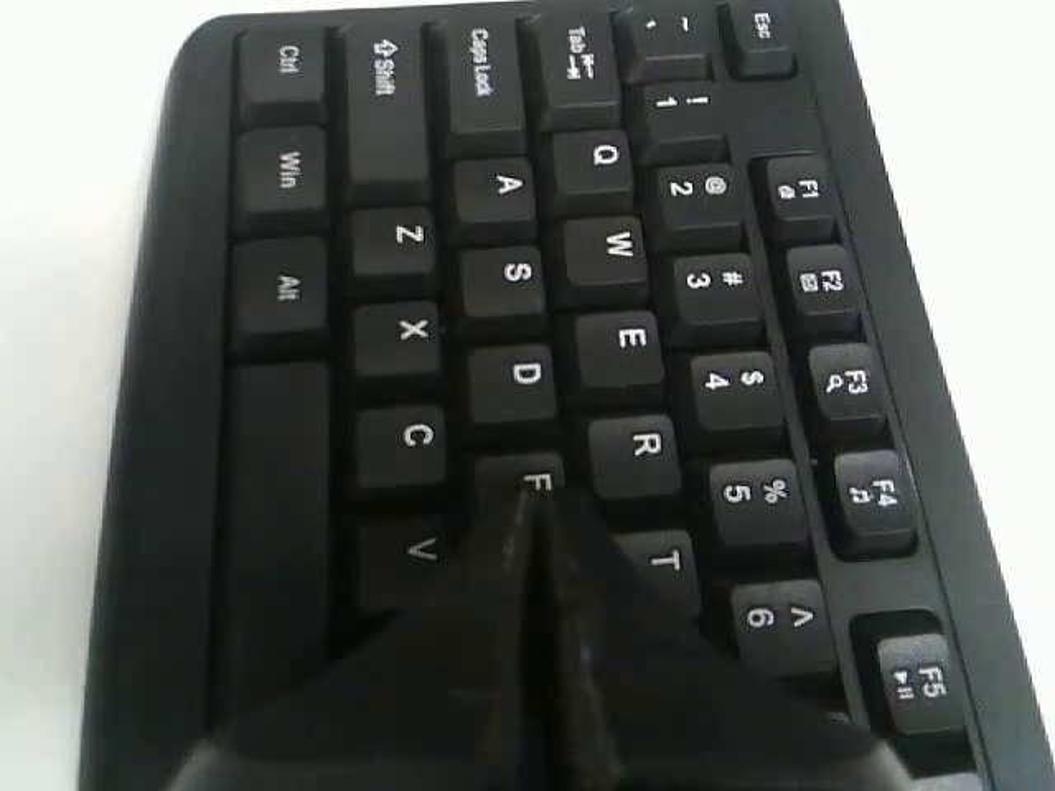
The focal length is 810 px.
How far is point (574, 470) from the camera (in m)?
0.134
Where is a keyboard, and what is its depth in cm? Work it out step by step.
Pixel: (478, 248)
Edge pixels: (122, 395), (948, 395)
Span in the image = 948 − 122 = 826 px
Actual span ≈ 14.3 cm
Depth = focal length × actual span ÷ span in the image = 810 × 14.3 ÷ 826 = 14.0 cm
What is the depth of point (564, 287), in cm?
14.5
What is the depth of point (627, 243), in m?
0.148
